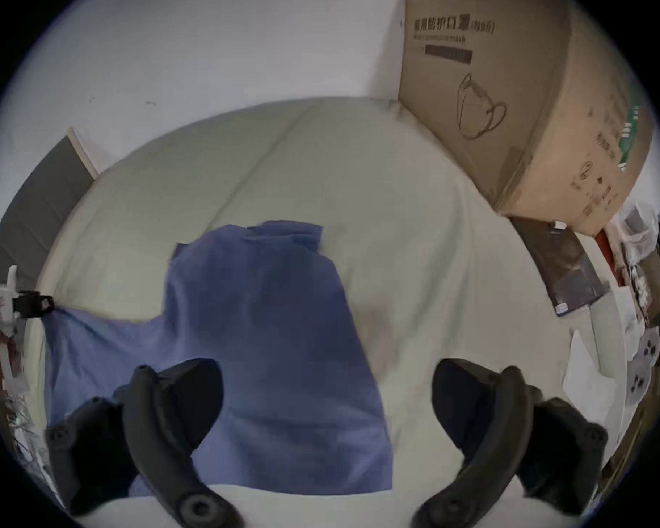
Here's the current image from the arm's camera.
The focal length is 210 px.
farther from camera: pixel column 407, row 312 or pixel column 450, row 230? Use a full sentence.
Of the pair pixel column 407, row 312 and pixel column 450, row 230, the one farther out is pixel column 450, row 230.
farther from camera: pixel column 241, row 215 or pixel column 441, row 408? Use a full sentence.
Of the pair pixel column 241, row 215 and pixel column 441, row 408, the one farther out is pixel column 241, row 215.
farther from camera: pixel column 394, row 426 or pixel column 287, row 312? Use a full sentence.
Of the pair pixel column 394, row 426 and pixel column 287, row 312, the one farther out is pixel column 287, row 312.
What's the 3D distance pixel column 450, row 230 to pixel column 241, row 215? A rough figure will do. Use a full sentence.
Pixel column 450, row 230 and pixel column 241, row 215 are 24 centimeters apart.
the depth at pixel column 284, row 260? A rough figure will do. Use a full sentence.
From the viewpoint of this photo, pixel column 284, row 260 is 19 centimeters away.
